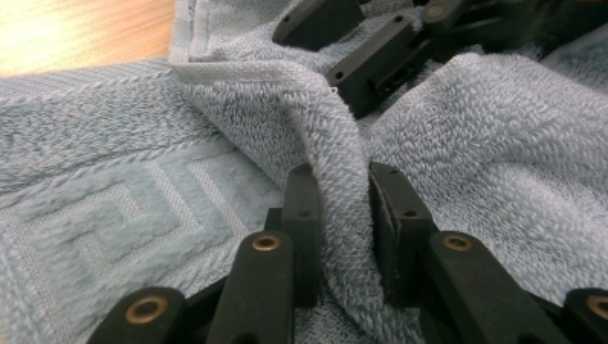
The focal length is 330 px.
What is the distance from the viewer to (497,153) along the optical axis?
0.09 metres

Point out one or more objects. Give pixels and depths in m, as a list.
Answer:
- towel (483, 156): 0.091 m

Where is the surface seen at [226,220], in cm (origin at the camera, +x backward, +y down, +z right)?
(-10.1, 1.5, -2.3)

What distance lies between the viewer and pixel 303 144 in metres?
0.10

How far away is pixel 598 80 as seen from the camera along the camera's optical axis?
0.13 meters

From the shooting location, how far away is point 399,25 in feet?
0.38

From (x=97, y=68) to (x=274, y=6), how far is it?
9.1cm

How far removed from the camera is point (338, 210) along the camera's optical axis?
0.08 m

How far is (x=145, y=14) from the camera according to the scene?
0.17 m

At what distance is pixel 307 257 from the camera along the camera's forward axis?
71 millimetres

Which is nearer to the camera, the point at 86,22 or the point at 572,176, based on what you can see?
the point at 572,176

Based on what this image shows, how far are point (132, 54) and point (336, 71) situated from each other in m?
0.10

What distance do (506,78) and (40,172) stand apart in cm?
13.7

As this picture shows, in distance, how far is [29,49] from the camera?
0.455 ft

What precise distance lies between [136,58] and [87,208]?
0.08 m

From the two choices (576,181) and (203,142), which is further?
(203,142)

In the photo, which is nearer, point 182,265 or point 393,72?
point 182,265

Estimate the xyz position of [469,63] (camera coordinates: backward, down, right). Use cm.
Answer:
(-10.9, -3.6, 5.6)
